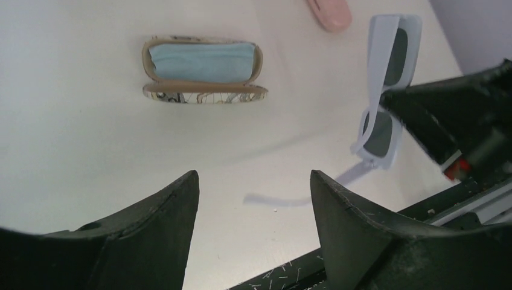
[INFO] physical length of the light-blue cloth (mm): 129
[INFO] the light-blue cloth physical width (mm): 49
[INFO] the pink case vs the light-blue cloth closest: light-blue cloth
